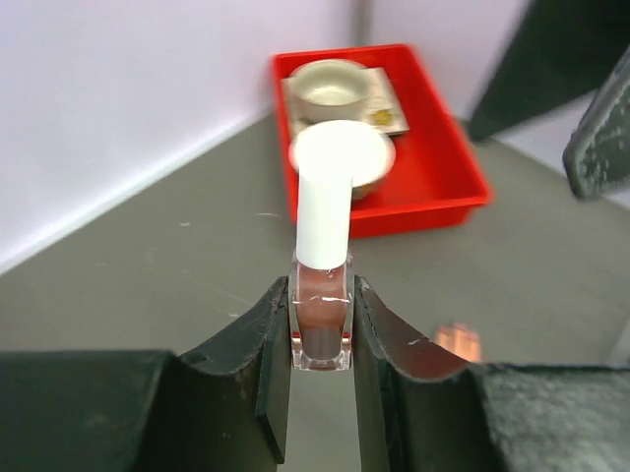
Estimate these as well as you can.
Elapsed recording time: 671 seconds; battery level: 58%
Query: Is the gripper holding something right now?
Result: Yes, it is
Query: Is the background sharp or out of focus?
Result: Out of focus
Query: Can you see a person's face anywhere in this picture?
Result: No, there is no face in view.
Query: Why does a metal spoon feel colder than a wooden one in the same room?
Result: Metal conducts heat away from your hand faster than wood does.
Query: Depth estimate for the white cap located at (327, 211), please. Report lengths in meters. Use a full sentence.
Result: In camera coordinates, the white cap located at (327, 211) has a depth of 0.108 metres.
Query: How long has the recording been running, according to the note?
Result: The recording has been running for 671 seconds.
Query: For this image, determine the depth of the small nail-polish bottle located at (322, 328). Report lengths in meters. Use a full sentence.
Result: From the lens, the small nail-polish bottle located at (322, 328) is about 0.116 metres away.
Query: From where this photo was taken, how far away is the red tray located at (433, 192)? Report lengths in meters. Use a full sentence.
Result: The estimated depth of the red tray located at (433, 192) from the camera is 0.661 metres.
